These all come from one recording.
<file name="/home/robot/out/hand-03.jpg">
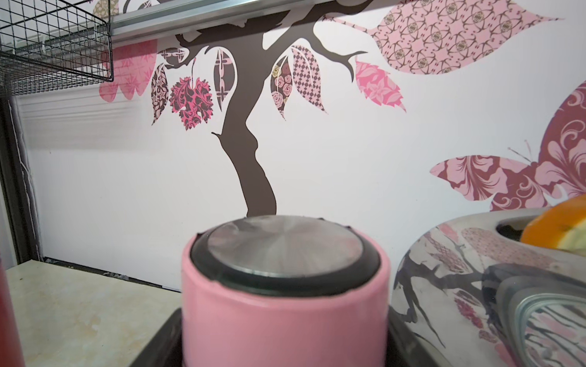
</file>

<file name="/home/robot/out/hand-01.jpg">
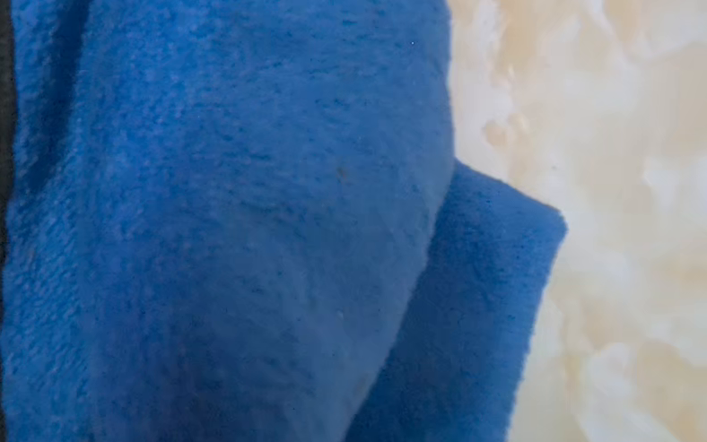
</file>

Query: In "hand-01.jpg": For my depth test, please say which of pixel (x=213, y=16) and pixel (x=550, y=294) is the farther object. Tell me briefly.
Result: That's pixel (x=550, y=294).
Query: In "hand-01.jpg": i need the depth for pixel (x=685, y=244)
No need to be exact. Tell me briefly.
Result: Roughly 0.13 m from the viewpoint.
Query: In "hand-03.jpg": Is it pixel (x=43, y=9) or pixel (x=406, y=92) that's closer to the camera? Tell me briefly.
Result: Pixel (x=406, y=92), I think.
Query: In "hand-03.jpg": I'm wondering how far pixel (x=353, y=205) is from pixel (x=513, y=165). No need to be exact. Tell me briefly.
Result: About 0.19 m apart.
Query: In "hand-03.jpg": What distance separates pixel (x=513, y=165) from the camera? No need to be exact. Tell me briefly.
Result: Roughly 0.33 m from the viewpoint.
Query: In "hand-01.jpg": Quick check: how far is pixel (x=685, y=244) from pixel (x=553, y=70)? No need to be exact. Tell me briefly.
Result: My estimate is 0.04 m.
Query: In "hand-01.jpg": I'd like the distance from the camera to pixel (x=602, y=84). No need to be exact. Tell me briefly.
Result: The depth is 0.14 m.
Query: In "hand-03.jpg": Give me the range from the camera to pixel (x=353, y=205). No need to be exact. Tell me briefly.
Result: It's 0.38 m away.
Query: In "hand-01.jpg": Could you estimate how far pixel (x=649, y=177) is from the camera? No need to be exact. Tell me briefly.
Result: Its depth is about 0.14 m.
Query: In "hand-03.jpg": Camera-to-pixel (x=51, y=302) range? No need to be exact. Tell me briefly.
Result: 0.47 m or so.
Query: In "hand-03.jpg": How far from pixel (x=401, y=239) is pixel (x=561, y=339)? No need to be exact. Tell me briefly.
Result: About 0.25 m, straight-line.
